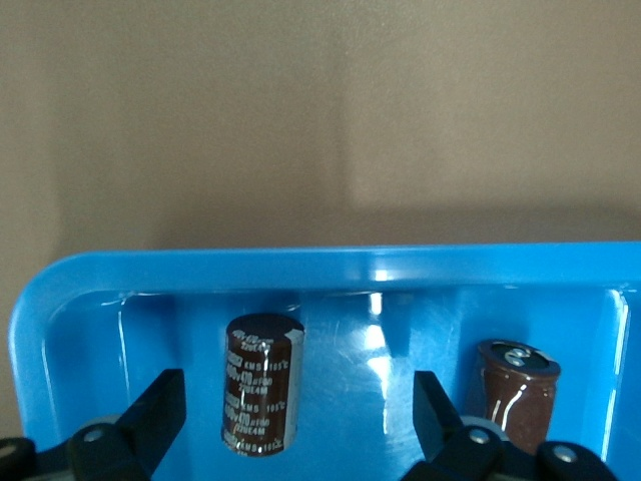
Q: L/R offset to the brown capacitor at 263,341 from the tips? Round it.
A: Left 0.01 m.
